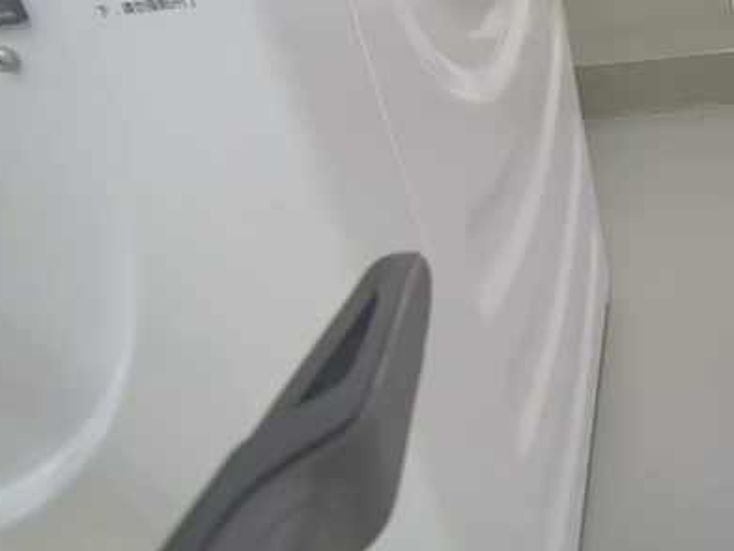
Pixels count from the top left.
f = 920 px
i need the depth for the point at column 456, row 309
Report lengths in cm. 37.8 cm
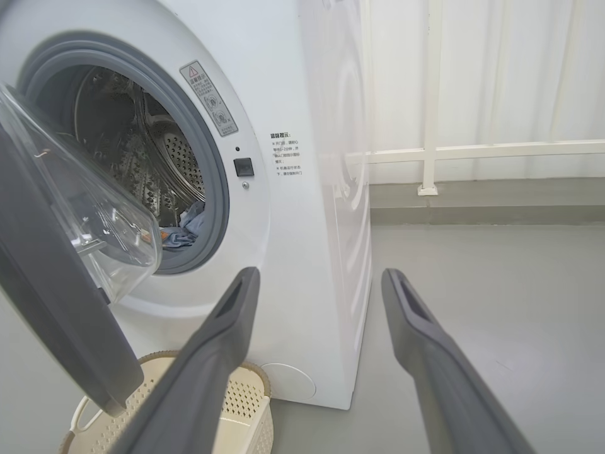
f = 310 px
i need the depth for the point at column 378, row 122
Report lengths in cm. 106.4 cm
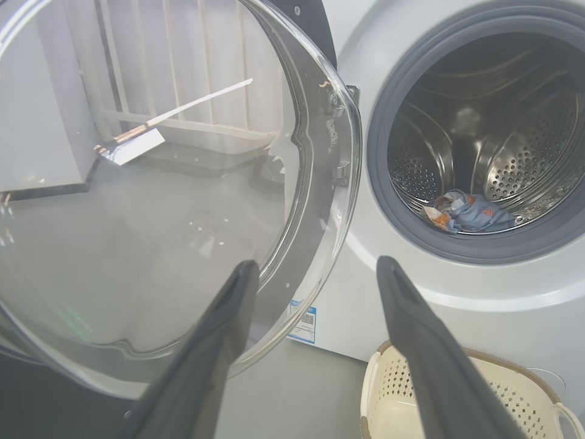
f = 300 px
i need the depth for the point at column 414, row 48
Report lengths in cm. 33.2 cm
